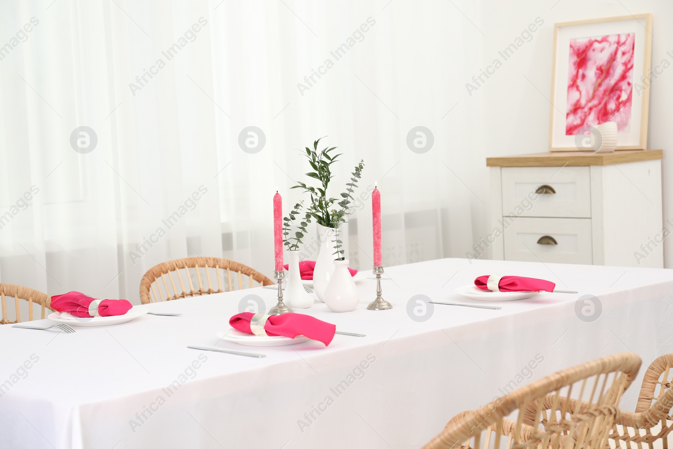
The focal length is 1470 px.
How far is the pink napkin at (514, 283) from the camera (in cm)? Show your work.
Edges: (474, 283), (555, 284)
Actual span across the line of sight ≈ 21.0 cm
Span in pixels = √((555 − 474)² + (284 − 283)²) = 81 px
Depth = focal length × actual span / span in pixels = 1470 × 21.0 / 81 = 381.1 cm
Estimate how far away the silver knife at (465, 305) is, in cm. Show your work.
Edges: (428, 302), (501, 308)
Actual span across the line of sight ≈ 18.4 cm
Span in pixels = √((501 − 428)² + (308 − 302)²) = 73 px
Depth = focal length × actual span / span in pixels = 1470 × 18.4 / 73 = 370.5 cm
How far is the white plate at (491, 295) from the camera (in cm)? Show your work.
Edges: (454, 290), (528, 297)
Actual span across the line of sight ≈ 19.2 cm
Span in pixels = √((528 − 454)² + (297 − 290)²) = 74 px
Depth = focal length × actual span / span in pixels = 1470 × 19.2 / 74 = 381.4 cm
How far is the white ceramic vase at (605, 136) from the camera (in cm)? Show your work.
Edges: (605, 122), (605, 152)
Actual span across the line of sight ≈ 11.0 cm
Span in pixels = 152 − 122 = 30 px
Depth = focal length × actual span / span in pixels = 1470 × 11.0 / 30 = 539.0 cm
